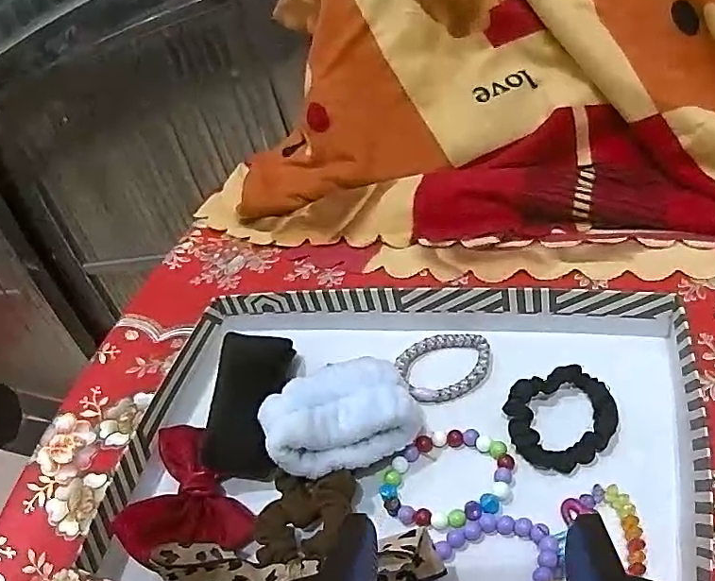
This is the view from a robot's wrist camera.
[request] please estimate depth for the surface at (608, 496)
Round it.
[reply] It's 26 centimeters away.
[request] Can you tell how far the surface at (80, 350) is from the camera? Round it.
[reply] Estimated at 131 centimeters.
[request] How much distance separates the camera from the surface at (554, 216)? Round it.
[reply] It's roughly 45 centimeters from the lens.
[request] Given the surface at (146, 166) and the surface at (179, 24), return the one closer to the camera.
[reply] Going with the surface at (179, 24).
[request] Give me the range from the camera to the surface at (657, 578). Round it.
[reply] Around 22 centimeters.
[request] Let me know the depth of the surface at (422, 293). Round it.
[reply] 38 centimeters.
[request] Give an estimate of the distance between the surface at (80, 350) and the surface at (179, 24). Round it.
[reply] Close to 86 centimeters.
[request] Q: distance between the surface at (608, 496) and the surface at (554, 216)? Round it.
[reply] My estimate is 25 centimeters.
